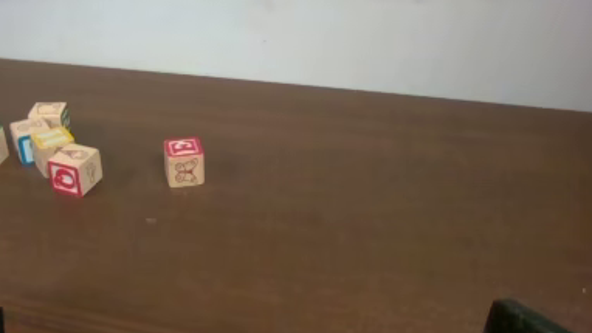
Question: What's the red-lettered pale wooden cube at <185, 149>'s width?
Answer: 1.3 in

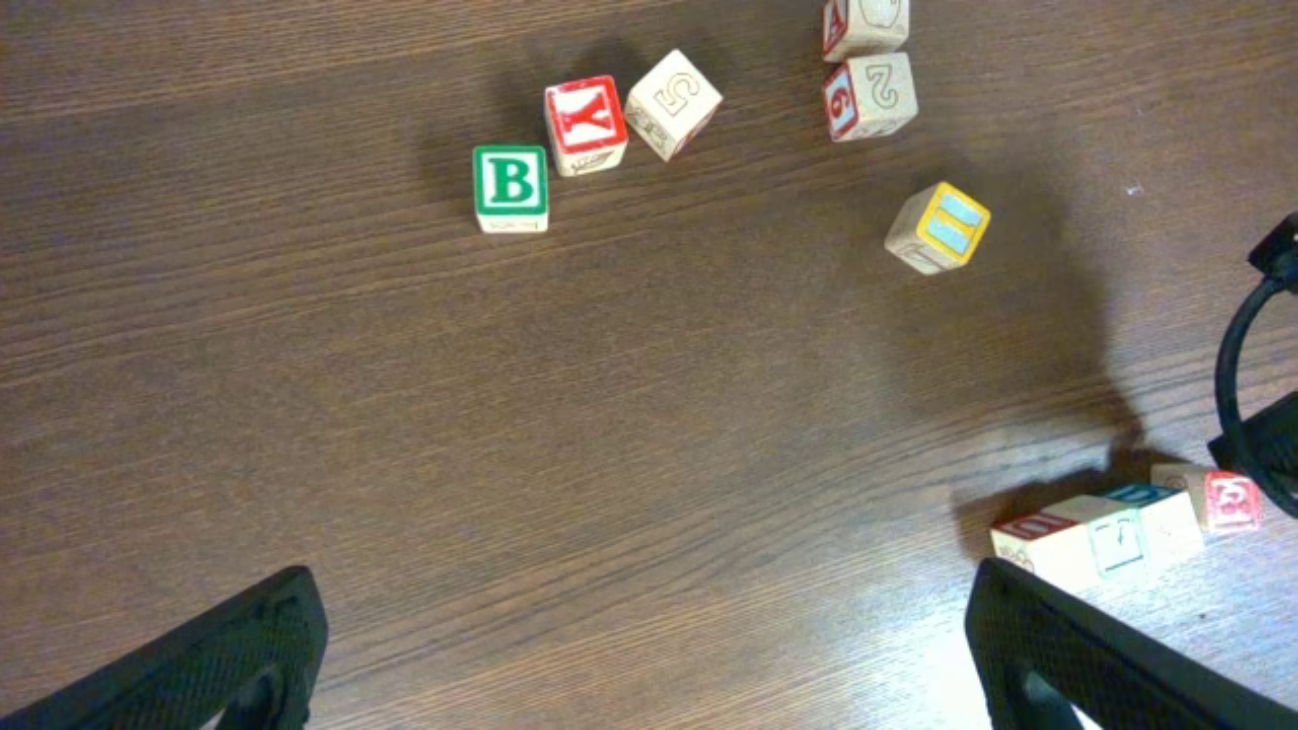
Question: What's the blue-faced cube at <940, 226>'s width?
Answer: 1.6 in

